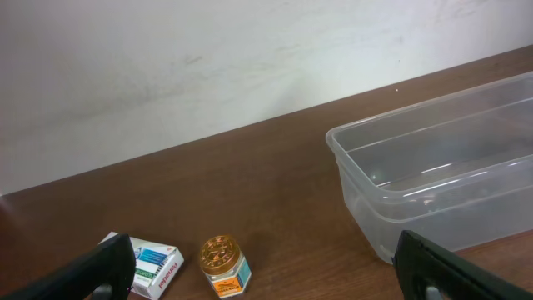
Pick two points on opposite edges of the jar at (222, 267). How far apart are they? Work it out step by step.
True span ≈ 3.8 cm
Edge pixels: (207, 276), (243, 256)
Span in pixels = √((243 - 207)² + (276 - 256)²) = 41 px
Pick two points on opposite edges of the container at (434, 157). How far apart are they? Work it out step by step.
True span ≈ 16.0 cm
Edge pixels: (427, 100), (469, 246)
Span in pixels = √((469 - 427)² + (246 - 100)²) = 152 px
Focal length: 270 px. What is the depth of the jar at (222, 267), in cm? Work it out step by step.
Depth = focal length × true span / span in pixels = 270 × 3.8 / 41 = 25.0 cm
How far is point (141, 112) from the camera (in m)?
0.58
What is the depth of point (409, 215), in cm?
21.7
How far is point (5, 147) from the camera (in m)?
0.56
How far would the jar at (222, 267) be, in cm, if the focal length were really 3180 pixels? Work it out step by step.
Depth = focal length × true span / span in pixels = 3180 × 3.8 / 41 = 294.7 cm
